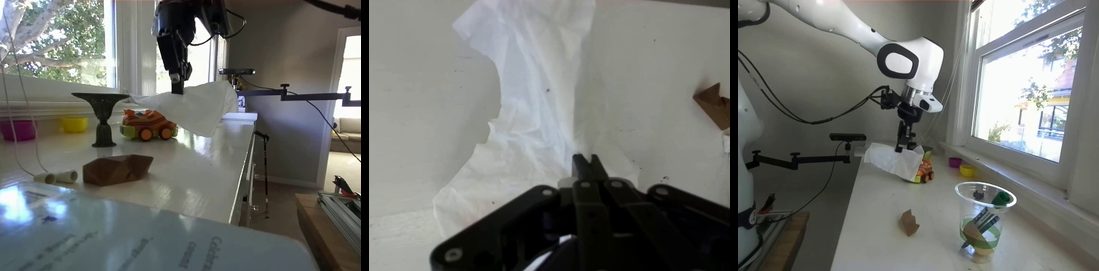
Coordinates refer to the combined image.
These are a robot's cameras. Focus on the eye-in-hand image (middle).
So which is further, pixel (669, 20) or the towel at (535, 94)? Pixel (669, 20).
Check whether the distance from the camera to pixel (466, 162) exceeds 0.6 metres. No.
